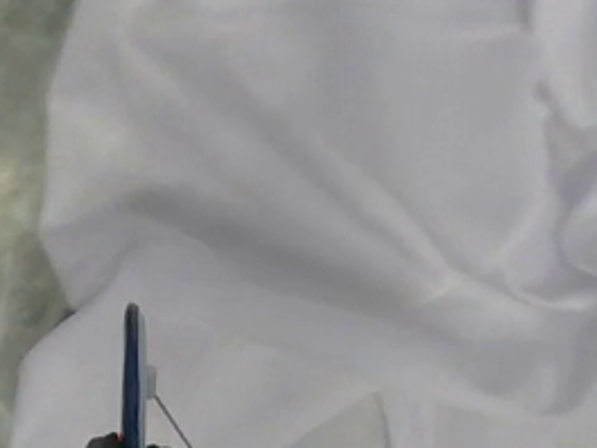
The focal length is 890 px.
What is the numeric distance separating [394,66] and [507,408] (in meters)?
0.102

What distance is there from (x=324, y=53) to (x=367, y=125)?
0.024 meters

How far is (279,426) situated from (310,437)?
14 millimetres

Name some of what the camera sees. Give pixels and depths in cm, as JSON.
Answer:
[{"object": "dark-blue brooch", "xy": [134, 363], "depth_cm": 14.1}]

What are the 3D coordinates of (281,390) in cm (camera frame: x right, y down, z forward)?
(-0.6, 5.5, 29.3)

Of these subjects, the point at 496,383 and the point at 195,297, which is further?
the point at 496,383

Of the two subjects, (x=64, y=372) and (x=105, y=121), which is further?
(x=105, y=121)

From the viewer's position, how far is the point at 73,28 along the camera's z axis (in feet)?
0.867

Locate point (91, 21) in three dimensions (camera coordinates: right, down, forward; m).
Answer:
(-0.058, -0.056, 0.250)

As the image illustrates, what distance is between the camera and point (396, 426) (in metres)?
0.305

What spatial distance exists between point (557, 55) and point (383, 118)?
5.8 centimetres

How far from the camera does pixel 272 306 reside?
23.6 centimetres

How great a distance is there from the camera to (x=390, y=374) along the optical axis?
0.804 feet

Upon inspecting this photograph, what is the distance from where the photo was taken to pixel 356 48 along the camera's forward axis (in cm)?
26.4

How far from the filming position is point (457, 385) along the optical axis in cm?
25.0

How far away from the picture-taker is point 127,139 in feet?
0.902

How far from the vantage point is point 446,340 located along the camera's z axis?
267mm

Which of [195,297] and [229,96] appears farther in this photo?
[229,96]
